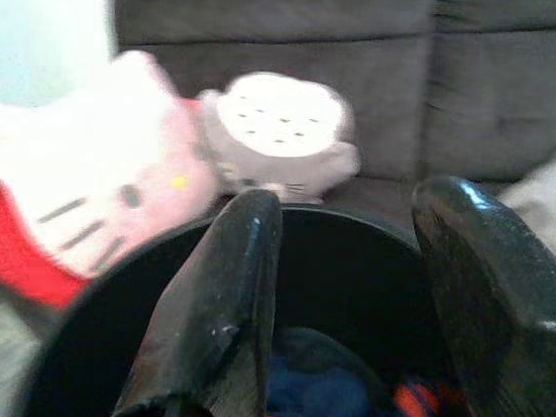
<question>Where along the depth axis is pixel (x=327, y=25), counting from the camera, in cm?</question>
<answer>93.5 centimetres</answer>
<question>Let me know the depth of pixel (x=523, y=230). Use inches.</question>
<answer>2.7 inches</answer>
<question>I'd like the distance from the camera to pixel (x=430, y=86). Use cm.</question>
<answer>91.0 centimetres</answer>
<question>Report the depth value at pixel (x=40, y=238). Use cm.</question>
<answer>65.6 centimetres</answer>
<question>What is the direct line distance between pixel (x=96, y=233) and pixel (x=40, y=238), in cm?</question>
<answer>8.3 centimetres</answer>
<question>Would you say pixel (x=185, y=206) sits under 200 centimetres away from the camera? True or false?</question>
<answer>true</answer>
